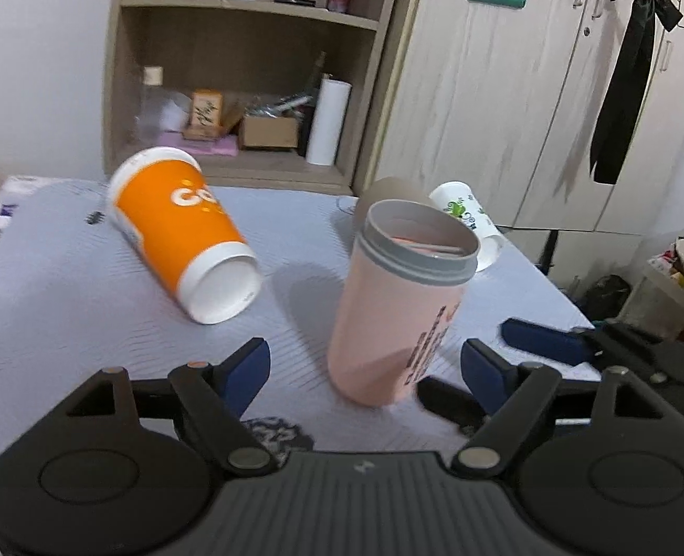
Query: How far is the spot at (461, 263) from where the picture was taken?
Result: 17 centimeters
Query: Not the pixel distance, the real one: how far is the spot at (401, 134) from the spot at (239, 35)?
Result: 47 centimeters
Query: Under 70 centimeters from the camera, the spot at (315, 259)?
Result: Yes
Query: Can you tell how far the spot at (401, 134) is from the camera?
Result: 67 centimeters
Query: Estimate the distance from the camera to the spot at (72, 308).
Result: 24 centimeters
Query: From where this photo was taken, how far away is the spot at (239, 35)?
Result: 77 centimeters
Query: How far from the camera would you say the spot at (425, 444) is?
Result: 22 centimeters
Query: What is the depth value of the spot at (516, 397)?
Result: 8 centimeters
